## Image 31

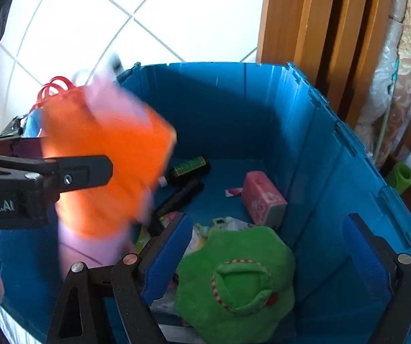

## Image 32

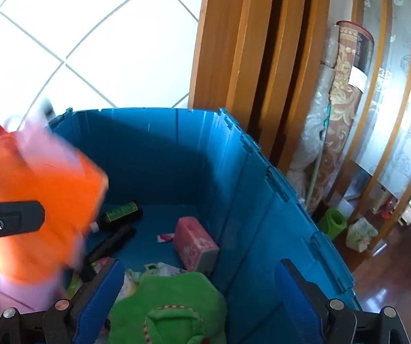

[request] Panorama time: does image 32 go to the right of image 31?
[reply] Yes.
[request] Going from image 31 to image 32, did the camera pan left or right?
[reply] Right.
